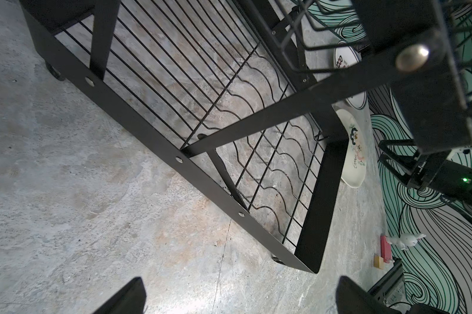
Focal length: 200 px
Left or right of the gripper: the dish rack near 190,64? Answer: left
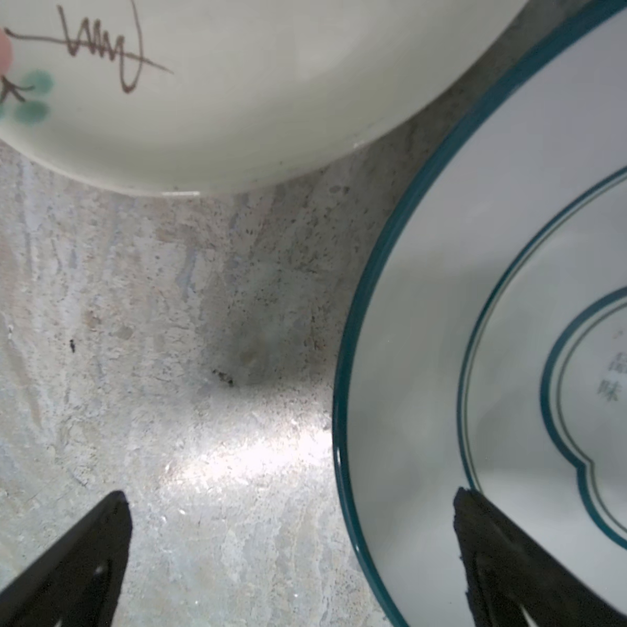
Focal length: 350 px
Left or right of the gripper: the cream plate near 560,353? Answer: right
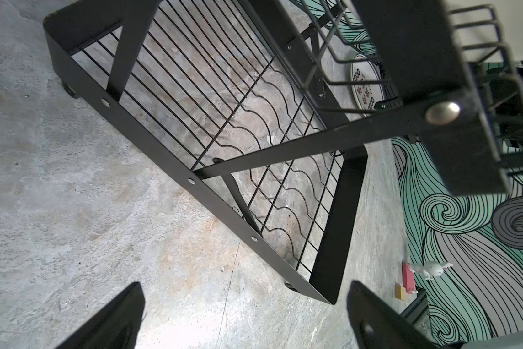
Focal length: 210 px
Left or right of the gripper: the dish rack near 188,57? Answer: left
